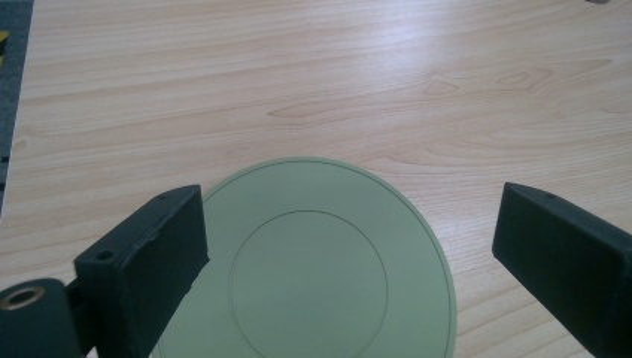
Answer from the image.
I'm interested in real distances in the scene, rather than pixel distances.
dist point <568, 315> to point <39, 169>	260 mm
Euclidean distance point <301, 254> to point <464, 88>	193 mm
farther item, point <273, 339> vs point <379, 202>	point <379, 202>
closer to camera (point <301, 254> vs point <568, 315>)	point <568, 315>
